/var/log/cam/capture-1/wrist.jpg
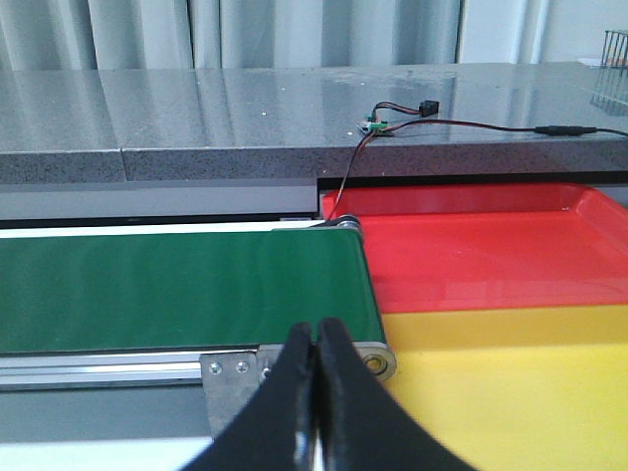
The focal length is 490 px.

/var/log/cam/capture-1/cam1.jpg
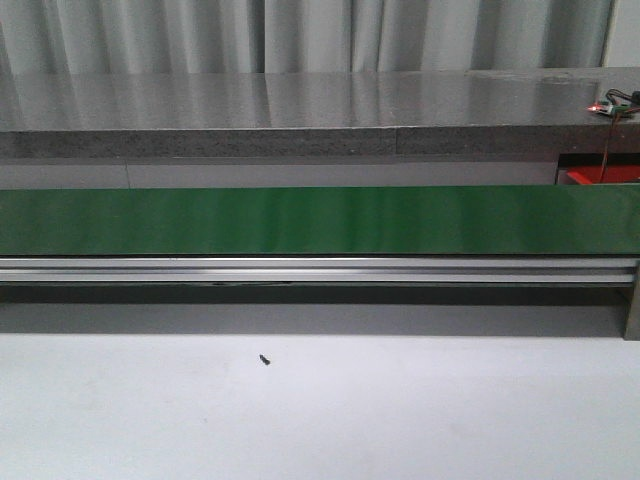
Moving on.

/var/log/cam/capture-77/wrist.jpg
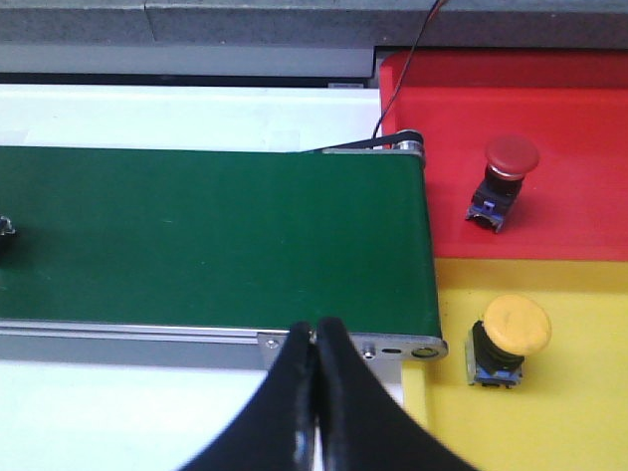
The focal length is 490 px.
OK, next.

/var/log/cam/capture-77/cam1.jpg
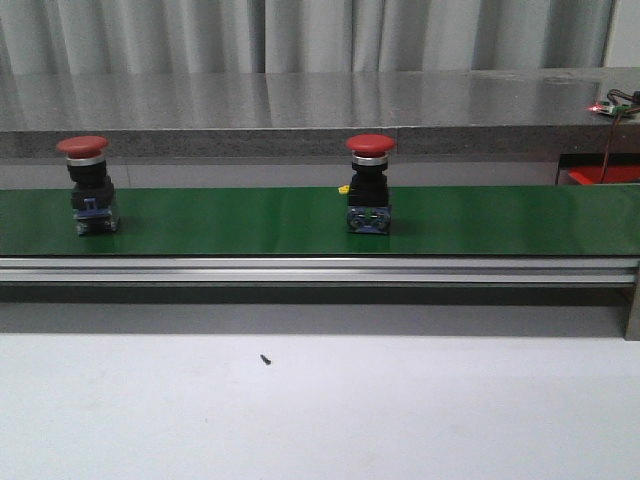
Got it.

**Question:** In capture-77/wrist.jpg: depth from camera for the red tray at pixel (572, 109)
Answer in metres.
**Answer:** Its depth is about 0.499 m.

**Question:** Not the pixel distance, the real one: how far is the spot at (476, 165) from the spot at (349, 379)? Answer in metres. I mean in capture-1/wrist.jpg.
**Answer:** Roughly 0.521 m.

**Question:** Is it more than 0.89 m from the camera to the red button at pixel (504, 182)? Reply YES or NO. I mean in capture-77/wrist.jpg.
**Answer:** NO.

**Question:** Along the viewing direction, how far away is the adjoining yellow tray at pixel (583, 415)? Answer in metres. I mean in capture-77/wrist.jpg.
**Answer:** Approximately 0.329 m.

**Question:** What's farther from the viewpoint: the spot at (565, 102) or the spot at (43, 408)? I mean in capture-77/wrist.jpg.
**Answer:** The spot at (565, 102) is the farther one.

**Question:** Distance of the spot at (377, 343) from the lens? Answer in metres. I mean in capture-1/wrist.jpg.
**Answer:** About 0.289 m from the camera.

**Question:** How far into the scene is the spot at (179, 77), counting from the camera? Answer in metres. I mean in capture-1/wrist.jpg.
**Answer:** Somewhere near 0.959 m.

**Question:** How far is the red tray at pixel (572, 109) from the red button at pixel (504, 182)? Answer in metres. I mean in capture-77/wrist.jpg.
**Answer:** Around 0.198 m.

